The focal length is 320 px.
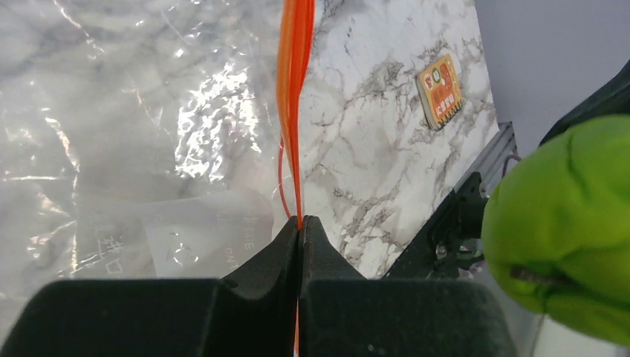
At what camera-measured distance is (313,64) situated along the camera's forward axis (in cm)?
30.3

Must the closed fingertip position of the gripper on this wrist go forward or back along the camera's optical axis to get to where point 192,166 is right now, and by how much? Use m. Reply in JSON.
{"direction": "forward", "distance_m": 0.074}

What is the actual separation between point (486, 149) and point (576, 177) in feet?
1.912

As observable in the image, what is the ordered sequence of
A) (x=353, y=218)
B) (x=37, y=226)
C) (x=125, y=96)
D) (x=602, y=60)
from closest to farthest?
(x=37, y=226) < (x=125, y=96) < (x=353, y=218) < (x=602, y=60)

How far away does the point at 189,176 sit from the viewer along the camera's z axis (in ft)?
0.728

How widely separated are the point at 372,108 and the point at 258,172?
170mm

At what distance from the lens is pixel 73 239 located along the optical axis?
0.581 feet

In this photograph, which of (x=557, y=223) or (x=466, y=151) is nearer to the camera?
(x=557, y=223)

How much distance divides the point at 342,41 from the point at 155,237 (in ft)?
0.837

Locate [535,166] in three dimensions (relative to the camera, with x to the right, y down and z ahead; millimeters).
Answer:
(64, -5, 94)

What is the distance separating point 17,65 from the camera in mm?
162

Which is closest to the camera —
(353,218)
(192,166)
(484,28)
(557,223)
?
(557,223)

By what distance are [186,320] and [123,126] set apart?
0.656 ft

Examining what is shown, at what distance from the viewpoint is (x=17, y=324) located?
0.032 metres

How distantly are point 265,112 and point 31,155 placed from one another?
0.498 feet

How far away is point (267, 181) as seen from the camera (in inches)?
10.50

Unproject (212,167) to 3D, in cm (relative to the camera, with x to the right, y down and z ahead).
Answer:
(-7.6, -1.1, 23.4)

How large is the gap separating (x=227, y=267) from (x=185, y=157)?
3.32 inches

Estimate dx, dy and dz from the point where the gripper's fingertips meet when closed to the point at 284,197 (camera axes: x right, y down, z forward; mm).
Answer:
(-22, -6, 128)

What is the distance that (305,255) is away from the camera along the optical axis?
0.314 feet

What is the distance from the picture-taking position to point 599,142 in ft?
0.275

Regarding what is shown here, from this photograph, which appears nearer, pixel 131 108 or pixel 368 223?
pixel 131 108

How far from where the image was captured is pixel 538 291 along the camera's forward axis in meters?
0.094

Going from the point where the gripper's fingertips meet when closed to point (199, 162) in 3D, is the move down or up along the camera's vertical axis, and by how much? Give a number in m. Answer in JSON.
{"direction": "up", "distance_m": 0.033}

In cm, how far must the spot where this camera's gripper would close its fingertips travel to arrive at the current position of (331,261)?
6.0

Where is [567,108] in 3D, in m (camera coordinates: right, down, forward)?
(0.476, -0.140, 0.607)
